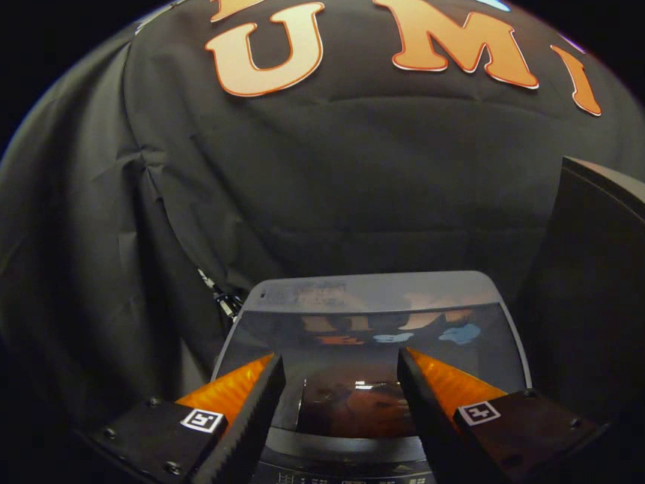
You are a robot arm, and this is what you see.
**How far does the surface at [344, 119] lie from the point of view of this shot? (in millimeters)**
461 millimetres.

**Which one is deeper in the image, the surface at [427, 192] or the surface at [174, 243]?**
The surface at [174, 243].

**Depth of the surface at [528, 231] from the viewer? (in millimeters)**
490 millimetres.

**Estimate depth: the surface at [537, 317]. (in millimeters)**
565 millimetres.

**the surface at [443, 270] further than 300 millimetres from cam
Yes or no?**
Yes.

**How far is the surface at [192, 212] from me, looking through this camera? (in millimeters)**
634 millimetres.

